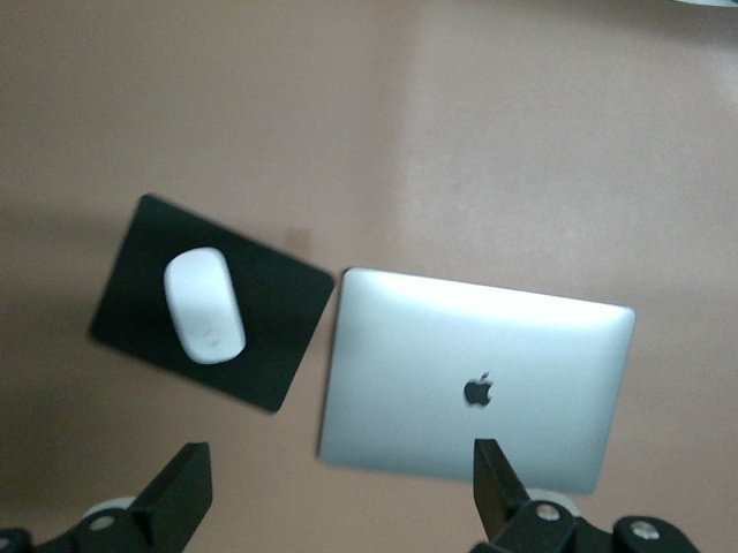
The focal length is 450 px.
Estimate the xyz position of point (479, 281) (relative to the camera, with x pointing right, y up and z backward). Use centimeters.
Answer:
(10.8, 0.0, -45.4)

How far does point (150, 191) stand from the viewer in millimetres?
431

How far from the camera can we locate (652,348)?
18.52 inches

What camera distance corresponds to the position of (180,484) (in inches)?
4.99

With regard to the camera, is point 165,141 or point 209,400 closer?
point 165,141

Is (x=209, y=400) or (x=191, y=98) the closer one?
(x=191, y=98)

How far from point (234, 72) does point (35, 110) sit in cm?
19.1

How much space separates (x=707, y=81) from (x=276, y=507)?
2.034 ft

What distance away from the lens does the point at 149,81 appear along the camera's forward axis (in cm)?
41.8

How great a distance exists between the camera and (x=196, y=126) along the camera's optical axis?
42.5 centimetres

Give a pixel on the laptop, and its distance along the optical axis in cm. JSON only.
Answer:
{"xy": [475, 375], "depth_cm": 46.0}

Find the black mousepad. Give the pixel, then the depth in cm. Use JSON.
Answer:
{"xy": [277, 334], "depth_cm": 45.4}

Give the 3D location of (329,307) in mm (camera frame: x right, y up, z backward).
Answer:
(-44, -26, -453)

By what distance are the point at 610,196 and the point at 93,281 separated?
524 millimetres

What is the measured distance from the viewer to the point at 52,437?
18.11 inches

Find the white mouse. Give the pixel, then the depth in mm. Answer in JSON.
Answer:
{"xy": [204, 304], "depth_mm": 426}

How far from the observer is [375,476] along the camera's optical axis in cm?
47.9

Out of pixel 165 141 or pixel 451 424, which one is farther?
pixel 451 424

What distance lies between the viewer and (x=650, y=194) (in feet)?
1.473

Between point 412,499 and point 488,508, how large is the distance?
1.285 ft
